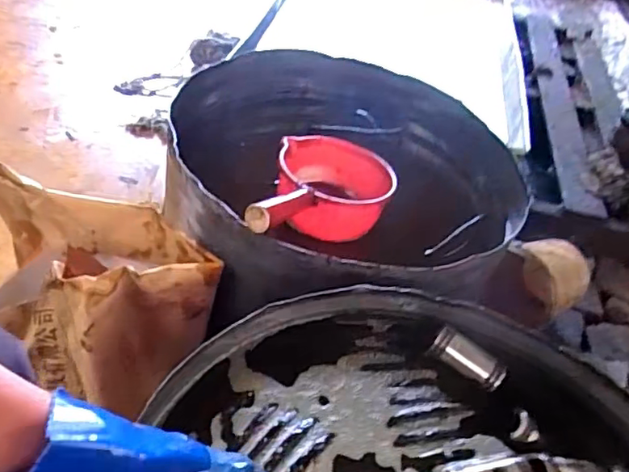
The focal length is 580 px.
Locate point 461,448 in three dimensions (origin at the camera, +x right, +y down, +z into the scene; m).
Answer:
(0.140, 0.203, 0.555)

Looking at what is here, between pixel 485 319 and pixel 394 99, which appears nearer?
pixel 485 319

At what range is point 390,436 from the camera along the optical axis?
1.824 ft

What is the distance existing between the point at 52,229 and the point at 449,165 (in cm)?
66.1

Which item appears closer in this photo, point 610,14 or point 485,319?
point 485,319

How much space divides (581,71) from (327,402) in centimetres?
132.9

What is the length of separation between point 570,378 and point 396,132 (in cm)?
49.3

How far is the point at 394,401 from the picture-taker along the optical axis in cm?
58.1

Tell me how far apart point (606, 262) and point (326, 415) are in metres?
0.81

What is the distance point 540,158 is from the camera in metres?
1.38

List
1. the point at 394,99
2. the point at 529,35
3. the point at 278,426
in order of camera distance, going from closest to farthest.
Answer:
the point at 278,426 → the point at 394,99 → the point at 529,35

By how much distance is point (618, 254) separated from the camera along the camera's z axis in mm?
1147

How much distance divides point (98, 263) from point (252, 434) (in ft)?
1.14

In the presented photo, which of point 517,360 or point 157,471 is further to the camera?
point 517,360

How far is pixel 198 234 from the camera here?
2.383ft

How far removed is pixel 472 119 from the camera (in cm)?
105.8

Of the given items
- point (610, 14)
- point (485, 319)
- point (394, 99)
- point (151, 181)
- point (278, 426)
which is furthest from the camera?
point (610, 14)

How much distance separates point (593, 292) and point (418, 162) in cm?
41.6

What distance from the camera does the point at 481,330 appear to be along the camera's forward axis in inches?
25.10

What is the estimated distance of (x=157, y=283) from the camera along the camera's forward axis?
2.220 feet

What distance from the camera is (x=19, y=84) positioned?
4.310 feet

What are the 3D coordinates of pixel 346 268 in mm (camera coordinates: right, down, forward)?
(37, 38, 666)

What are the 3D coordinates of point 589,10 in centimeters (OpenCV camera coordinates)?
(93.5, -76.7, 198.2)
